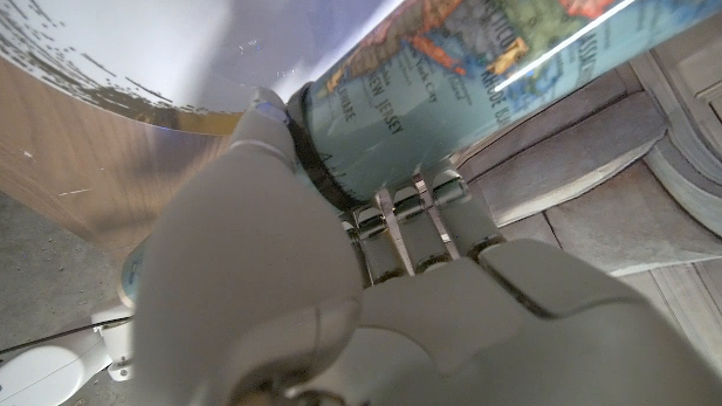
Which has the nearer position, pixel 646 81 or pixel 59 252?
pixel 646 81

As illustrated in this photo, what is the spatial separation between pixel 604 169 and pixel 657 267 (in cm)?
16.8

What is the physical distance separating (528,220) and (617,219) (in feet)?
0.438

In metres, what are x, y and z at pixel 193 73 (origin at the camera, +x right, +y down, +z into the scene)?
(-0.110, -0.078, 0.171)

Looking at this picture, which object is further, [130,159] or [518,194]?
[518,194]

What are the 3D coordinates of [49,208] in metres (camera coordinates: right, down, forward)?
(-0.323, 0.006, 0.262)

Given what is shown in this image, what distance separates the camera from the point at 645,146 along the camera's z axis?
432mm

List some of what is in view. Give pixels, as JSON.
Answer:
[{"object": "printed roll", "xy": [475, 73]}]

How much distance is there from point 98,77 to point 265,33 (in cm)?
9.6

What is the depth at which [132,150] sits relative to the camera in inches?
8.91

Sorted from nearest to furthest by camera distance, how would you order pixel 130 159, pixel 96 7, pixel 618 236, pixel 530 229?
pixel 96 7 → pixel 130 159 → pixel 618 236 → pixel 530 229

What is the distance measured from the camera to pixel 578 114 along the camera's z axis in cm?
49.2

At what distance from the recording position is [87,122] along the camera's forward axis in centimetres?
17.8

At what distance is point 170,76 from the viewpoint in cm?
16.6

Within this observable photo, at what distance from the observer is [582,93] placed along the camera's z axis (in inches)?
19.13

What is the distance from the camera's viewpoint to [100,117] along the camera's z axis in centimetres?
17.8

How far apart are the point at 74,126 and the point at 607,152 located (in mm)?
694

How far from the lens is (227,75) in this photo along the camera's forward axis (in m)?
0.185
